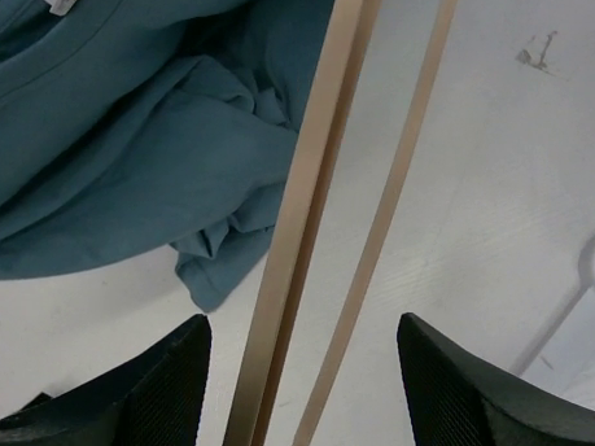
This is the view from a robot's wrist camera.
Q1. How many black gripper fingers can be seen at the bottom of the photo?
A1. Two

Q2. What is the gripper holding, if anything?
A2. Nothing

Q3. Please tell me the depth of the point at (x=432, y=313) as seen from the camera. (in cm)
A3. The point at (x=432, y=313) has a depth from the camera of 39.8 centimeters.

Q4. Next: depth of the point at (x=564, y=12) minus depth of the teal-blue shirt @ (x=79, y=131). (in cm)
A4. The depth of the point at (x=564, y=12) exceeds that of the teal-blue shirt @ (x=79, y=131) by 6.3 centimeters.

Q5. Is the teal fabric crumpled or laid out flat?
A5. Crumpled

